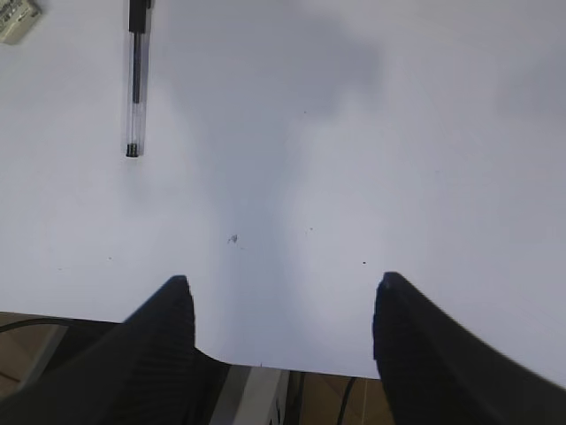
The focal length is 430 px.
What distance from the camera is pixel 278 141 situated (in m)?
0.30

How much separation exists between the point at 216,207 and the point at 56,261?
0.425ft

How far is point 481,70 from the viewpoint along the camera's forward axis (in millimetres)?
280

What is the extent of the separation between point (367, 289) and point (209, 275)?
0.379 feet

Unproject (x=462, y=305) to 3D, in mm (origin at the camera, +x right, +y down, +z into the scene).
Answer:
(125, 77, 307)

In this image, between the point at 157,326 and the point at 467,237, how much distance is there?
258 millimetres

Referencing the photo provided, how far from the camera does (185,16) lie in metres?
0.29

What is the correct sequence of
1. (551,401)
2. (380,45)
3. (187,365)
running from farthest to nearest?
(380,45) > (187,365) > (551,401)

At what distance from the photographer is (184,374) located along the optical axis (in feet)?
0.36

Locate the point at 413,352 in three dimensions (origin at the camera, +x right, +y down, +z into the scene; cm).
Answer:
(2.6, 3.2, 9.0)

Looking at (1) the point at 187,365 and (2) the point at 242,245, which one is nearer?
(1) the point at 187,365

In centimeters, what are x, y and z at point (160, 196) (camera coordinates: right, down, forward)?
(-8.9, 0.0, 31.2)

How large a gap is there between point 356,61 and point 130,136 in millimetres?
164

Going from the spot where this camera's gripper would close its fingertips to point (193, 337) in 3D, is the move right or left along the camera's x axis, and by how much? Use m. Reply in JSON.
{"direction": "left", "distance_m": 0.024}

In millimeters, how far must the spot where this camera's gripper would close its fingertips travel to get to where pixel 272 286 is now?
200

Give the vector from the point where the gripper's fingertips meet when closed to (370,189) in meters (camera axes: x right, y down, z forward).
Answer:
(0.060, -0.030, 0.178)

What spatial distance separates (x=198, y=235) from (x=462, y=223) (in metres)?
0.18

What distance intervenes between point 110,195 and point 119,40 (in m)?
0.11

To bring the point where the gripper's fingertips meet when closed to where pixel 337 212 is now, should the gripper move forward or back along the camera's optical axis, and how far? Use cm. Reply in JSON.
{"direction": "forward", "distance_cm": 18.2}

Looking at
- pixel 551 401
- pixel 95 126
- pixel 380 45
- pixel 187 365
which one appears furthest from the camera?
pixel 95 126

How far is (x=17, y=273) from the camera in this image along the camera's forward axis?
0.33 m

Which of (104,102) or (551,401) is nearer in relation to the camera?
(551,401)

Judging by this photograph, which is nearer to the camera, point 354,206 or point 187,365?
point 187,365

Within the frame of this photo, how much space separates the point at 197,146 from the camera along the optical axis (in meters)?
0.30

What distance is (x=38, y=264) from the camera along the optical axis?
1.079 feet

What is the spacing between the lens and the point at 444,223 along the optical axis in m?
0.30

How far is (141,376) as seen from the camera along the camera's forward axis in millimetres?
80
